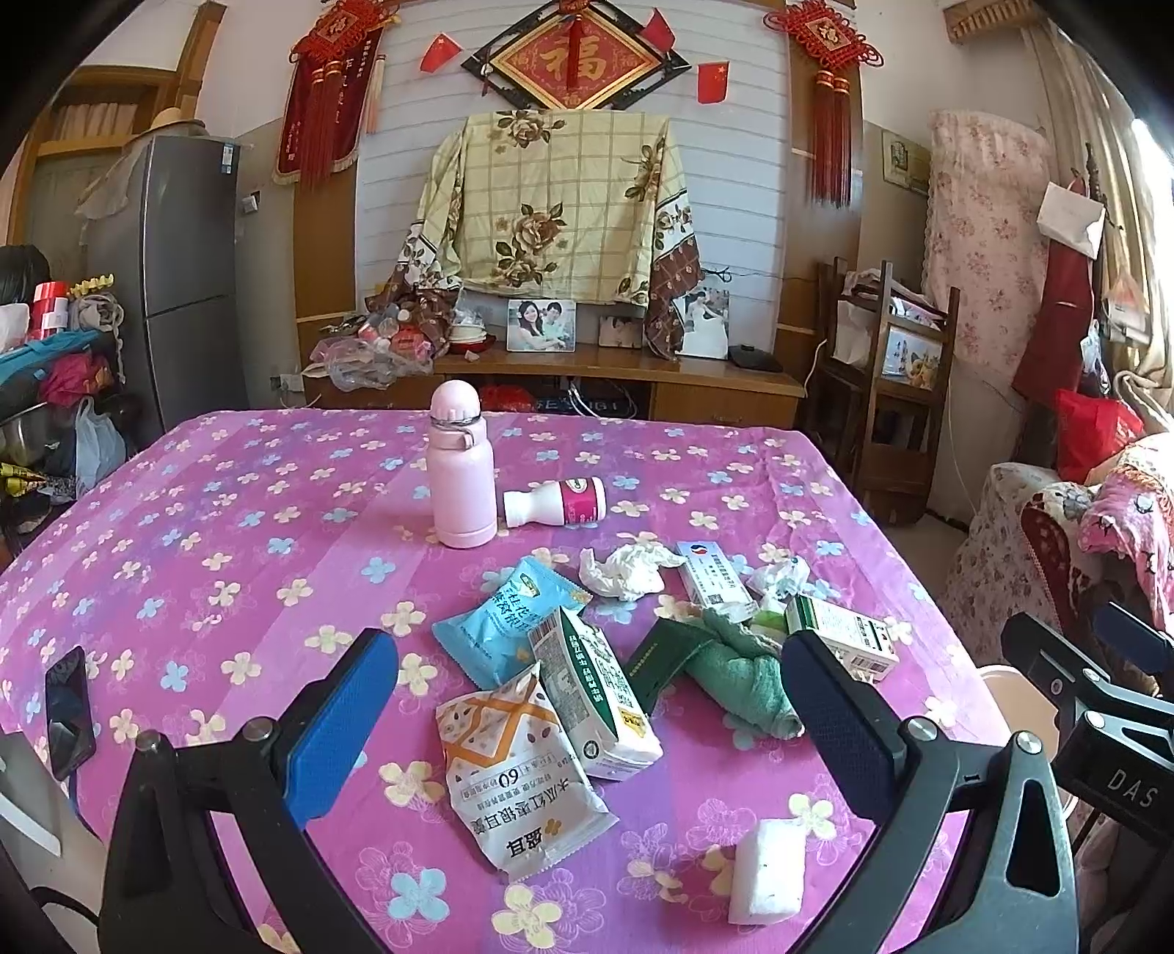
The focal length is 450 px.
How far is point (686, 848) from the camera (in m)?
0.202
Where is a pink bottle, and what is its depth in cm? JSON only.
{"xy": [458, 455], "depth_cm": 40.9}
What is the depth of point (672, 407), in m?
1.492
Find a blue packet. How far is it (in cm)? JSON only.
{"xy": [486, 641], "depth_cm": 31.6}
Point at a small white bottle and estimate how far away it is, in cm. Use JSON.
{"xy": [560, 501], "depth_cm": 47.9}
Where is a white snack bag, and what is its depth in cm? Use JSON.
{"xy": [519, 789], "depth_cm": 21.5}
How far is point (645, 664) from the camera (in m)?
0.308
